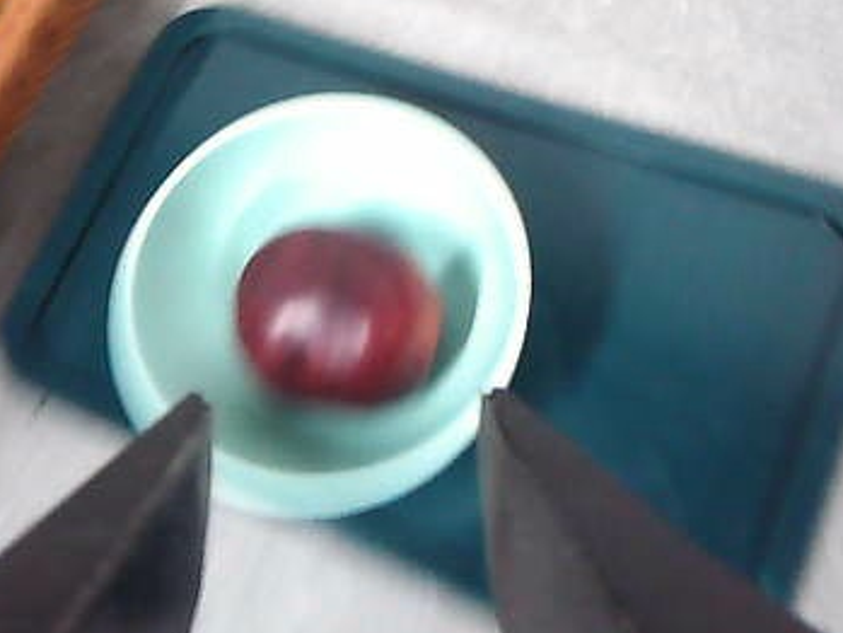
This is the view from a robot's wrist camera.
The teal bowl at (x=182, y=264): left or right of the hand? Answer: left
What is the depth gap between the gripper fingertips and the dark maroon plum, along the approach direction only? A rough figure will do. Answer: 165 millimetres
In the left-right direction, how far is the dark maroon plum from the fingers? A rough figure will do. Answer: left: 1 millimetre
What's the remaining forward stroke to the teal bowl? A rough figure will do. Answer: 201 millimetres
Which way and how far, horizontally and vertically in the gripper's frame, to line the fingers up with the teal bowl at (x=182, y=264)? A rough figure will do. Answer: left: 50 millimetres and down: 80 millimetres
